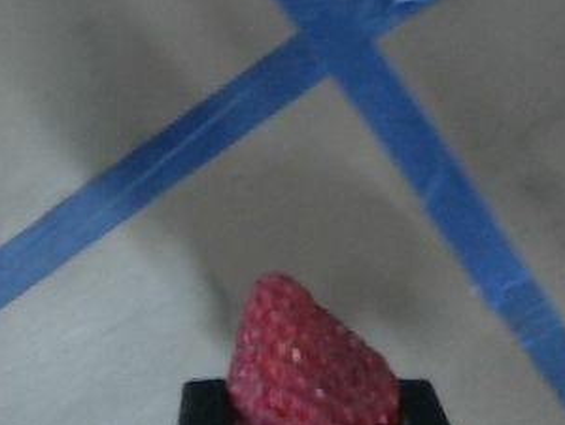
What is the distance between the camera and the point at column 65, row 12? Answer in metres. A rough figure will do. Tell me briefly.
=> The point at column 65, row 12 sits 0.15 m from the camera.
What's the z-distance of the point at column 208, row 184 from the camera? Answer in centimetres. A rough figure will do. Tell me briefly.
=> Measured from the camera, the point at column 208, row 184 is 16 cm away.
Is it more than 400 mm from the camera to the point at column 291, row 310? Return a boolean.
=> false
